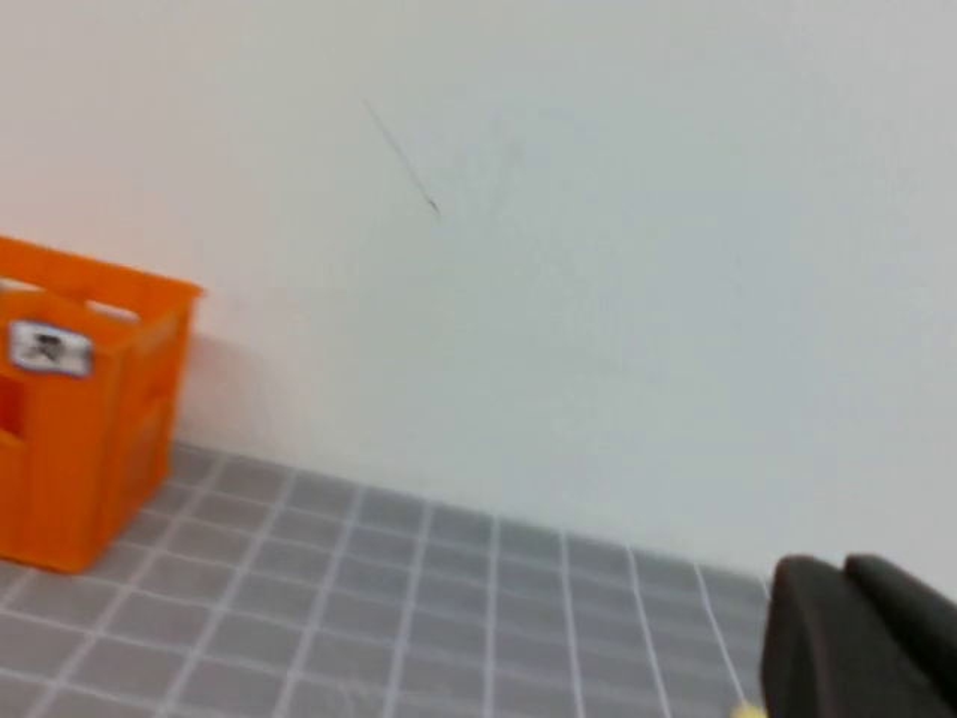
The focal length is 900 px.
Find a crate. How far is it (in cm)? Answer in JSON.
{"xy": [75, 434], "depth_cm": 44.4}
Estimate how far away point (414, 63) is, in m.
0.55
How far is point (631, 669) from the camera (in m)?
0.51
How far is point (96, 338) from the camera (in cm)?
48.0
